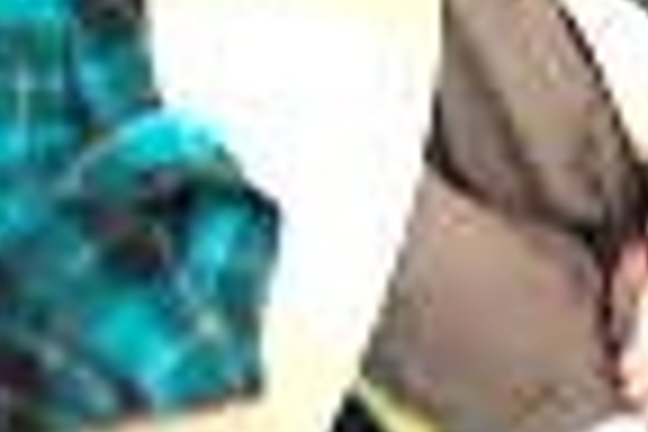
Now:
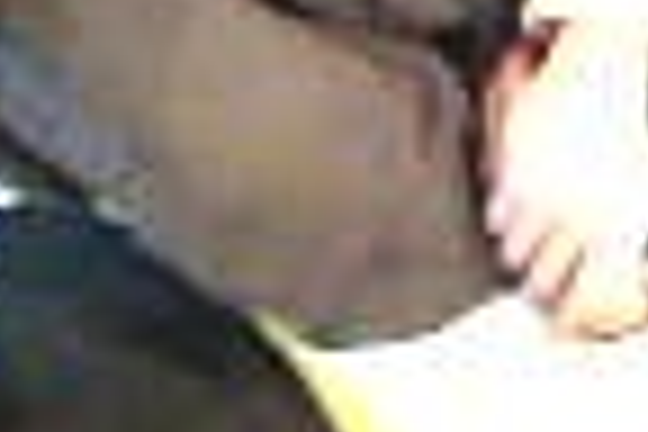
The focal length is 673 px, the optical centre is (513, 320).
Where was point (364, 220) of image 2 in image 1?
[525, 362]
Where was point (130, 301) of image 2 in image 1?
hidden
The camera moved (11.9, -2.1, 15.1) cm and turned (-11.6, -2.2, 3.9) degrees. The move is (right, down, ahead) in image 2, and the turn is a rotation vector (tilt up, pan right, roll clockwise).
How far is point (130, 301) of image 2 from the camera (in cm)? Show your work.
In image 1: hidden, so can't triangulate
Depth by eye ≈ 84.3 cm
